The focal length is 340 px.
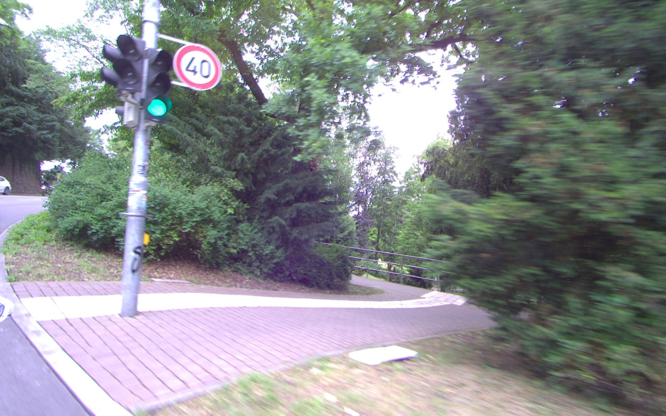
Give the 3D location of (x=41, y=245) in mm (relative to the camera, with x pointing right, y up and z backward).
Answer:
(-6073, -559, -7102)

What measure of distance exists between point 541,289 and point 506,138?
1515 millimetres

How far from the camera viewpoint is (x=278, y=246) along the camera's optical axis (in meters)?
9.87

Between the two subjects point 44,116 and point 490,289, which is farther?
point 44,116

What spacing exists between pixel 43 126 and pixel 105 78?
35301mm

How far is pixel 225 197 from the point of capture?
8648mm

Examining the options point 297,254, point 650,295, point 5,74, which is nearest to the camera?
point 650,295

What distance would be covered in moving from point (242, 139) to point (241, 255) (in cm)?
297

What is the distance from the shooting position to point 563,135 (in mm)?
3006

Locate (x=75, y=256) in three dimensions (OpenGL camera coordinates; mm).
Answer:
(-5078, -732, -6701)

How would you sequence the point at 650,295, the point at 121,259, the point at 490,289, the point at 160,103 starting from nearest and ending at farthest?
1. the point at 650,295
2. the point at 490,289
3. the point at 160,103
4. the point at 121,259

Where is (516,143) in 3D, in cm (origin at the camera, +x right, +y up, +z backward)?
(164, 64, -308)

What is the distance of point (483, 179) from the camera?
61.7 ft

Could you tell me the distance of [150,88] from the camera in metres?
4.12

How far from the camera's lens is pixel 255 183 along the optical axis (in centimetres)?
1079

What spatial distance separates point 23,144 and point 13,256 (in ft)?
120

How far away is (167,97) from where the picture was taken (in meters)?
4.33

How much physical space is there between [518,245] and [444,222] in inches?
28.1

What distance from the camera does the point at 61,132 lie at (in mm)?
36367

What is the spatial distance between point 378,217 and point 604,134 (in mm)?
52539

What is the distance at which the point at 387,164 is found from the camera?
47.4 m

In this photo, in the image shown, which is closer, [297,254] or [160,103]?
[160,103]

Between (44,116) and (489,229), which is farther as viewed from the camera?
(44,116)
